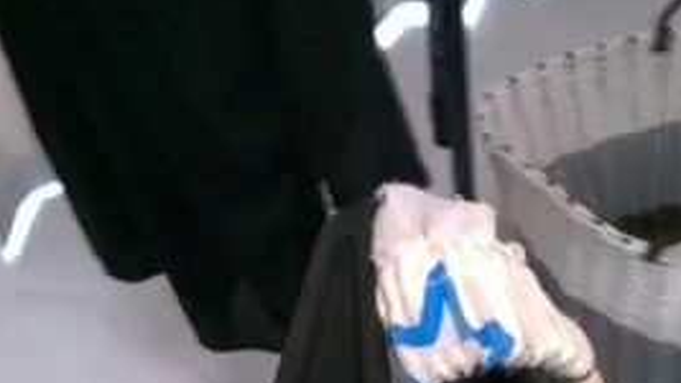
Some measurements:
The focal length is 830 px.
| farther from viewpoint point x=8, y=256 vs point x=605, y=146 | point x=8, y=256 |
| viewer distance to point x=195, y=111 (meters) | 0.579 |
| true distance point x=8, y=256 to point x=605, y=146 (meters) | 1.031 |
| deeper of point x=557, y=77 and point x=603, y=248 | point x=557, y=77 |
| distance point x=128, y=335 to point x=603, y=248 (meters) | 0.818 |
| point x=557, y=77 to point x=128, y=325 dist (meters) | 0.781 |
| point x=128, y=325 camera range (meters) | 1.330 |
